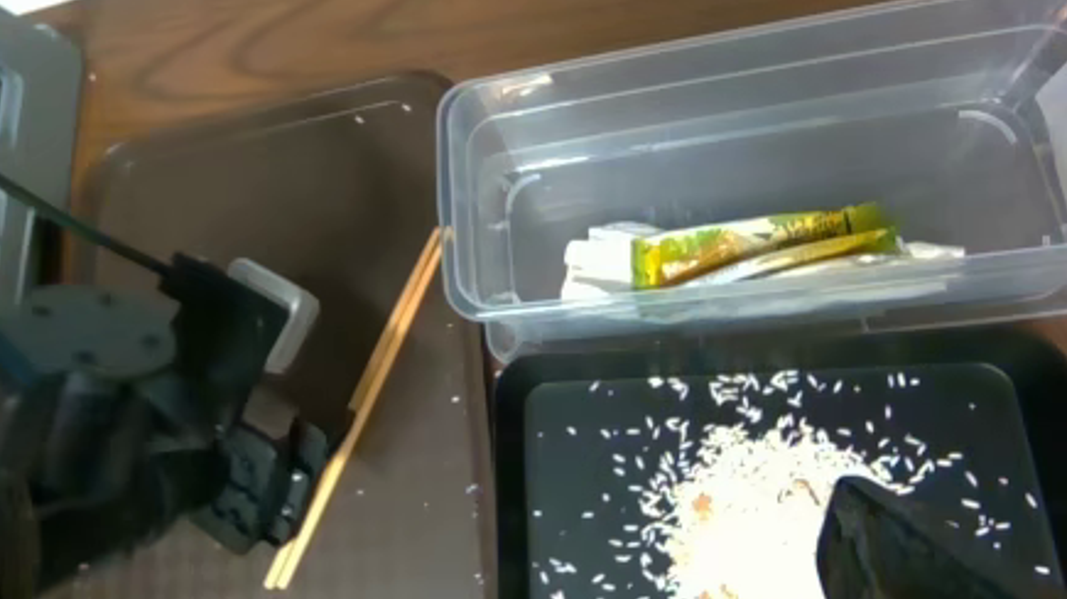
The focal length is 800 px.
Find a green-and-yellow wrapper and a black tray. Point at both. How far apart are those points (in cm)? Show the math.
Green-and-yellow wrapper: at (678, 256), depth ≈ 42.8 cm
Black tray: at (1021, 438), depth ≈ 38.1 cm
Offset in the image plane ≈ 17.6 cm
Depth offset = 42.8 - 38.1 = 4.7 cm
Distance = √(offset in the image plane² + depth offset²) = √(17.6² + 4.7²) = 18.2 cm
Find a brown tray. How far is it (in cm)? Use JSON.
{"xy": [290, 185], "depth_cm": 56.2}
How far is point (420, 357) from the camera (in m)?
0.491
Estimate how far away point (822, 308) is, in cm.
40.9
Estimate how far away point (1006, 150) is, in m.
0.428
